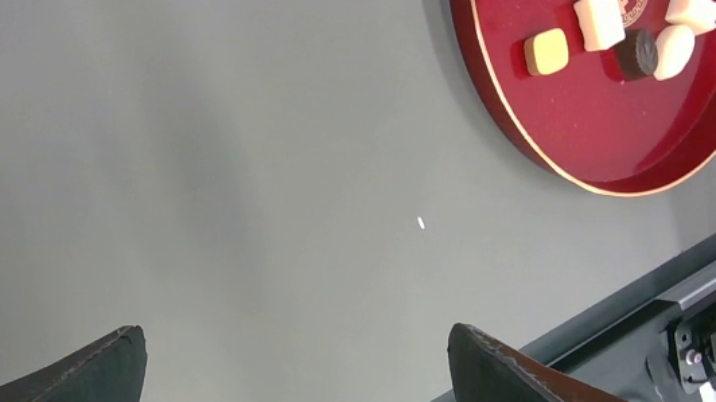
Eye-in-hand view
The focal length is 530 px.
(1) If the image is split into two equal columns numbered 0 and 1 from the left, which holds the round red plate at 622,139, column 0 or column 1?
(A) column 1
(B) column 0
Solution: (A) column 1
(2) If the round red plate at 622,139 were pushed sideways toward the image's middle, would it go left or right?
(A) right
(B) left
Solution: (B) left
